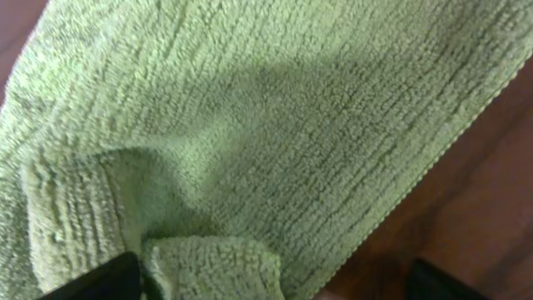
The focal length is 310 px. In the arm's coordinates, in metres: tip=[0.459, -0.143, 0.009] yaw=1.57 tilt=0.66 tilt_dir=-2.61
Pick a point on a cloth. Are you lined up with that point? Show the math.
Cloth: at (344, 93)
Spot straight below the gripper: (288, 269)
Error right in the image: about 0.022 m
Error up in the image: about 0.061 m
Image right, in the arm's axes = (cos(yaw), sin(yaw)) = (cos(1.57), sin(1.57)) = (0.001, 1.000)
Image up, in the arm's axes = (-sin(yaw), cos(yaw)) = (-1.000, 0.001)
Move = error right * image right + error up * image up = 0.022 * (0.001, 1.000) + 0.061 * (-1.000, 0.001) = (-0.061, 0.022) m
Goal = tip + move = (0.459, -0.143) + (-0.061, 0.022) = (0.398, -0.121) m
Length of the move = sqrt((-0.061)^2 + 0.022^2) = 0.065 m
Lined up (within 0.02 m)? 0.065 >= 0.02, so no
